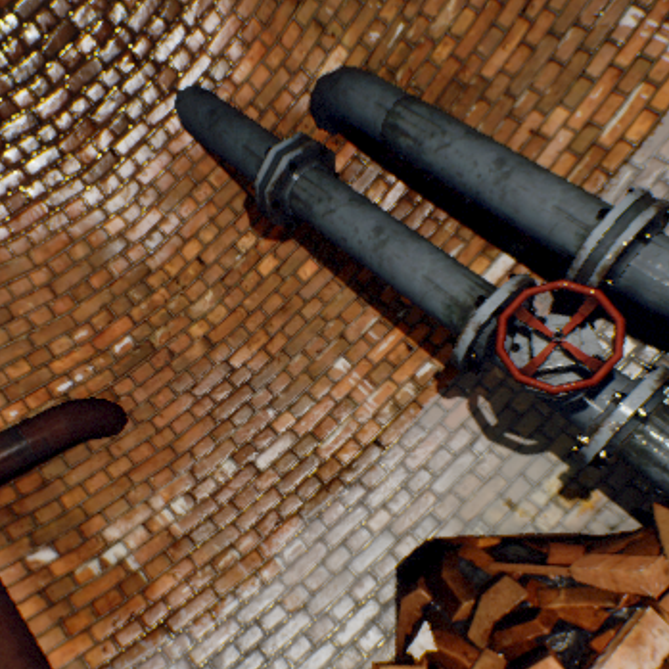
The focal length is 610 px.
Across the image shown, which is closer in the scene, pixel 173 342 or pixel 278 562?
pixel 278 562

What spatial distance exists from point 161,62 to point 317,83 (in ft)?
2.83

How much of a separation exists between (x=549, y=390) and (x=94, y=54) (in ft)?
9.34

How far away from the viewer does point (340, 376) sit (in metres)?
3.44

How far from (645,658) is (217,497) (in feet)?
6.62

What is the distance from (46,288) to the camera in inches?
130

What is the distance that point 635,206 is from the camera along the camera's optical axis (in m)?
2.48

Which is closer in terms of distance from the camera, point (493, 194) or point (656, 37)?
point (493, 194)

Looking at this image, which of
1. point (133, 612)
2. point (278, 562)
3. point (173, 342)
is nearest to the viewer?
point (133, 612)

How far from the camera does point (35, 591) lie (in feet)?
8.78

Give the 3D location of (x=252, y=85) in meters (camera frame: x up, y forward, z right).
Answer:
(1.41, 3.61, -0.49)

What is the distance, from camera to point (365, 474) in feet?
10.5

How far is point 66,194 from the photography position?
3.34 meters

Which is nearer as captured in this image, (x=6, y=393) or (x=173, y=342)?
(x=6, y=393)

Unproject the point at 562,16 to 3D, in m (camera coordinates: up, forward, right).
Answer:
(1.65, 3.50, 1.17)

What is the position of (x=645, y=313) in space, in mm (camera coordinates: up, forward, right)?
(84, 3159, 1493)

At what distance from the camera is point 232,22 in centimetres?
352

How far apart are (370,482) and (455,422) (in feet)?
1.77

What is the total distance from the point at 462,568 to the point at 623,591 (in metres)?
0.67

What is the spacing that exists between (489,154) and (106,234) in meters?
2.07

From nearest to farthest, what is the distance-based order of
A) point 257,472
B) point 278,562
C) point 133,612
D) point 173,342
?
point 133,612, point 278,562, point 257,472, point 173,342

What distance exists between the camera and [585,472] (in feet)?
9.92

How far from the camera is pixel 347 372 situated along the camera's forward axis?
345 cm
